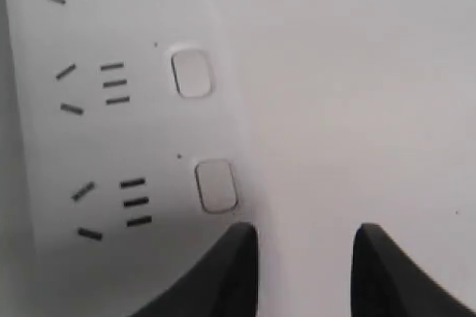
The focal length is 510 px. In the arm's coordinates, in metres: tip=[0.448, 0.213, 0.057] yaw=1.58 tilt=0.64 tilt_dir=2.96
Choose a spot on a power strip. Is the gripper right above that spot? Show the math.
Power strip: pixel (140, 175)
Where the gripper would land: (278, 284)
Gap right in the image ≈ -0.047 m
Gap up in the image ≈ 0.033 m
Image right, in the arm's axes = (cos(yaw), sin(yaw)) = (cos(1.58), sin(1.58)) = (-0.009, 1.000)
Image up, in the arm's axes = (-sin(yaw), cos(yaw)) = (-1.000, -0.009)
Move = gap right × image right + gap up × image up = -0.047 × (-0.009, 1.000) + 0.033 × (-1.000, -0.009) = (-0.033, -0.047) m
Goal = tip + move = (0.448, 0.213) + (-0.033, -0.047) = (0.415, 0.166) m
Length of the move = √((-0.033)² + (-0.047)²) = 0.057 m
Lined up (within 0.02 m)? 0.057 ≥ 0.02, so no
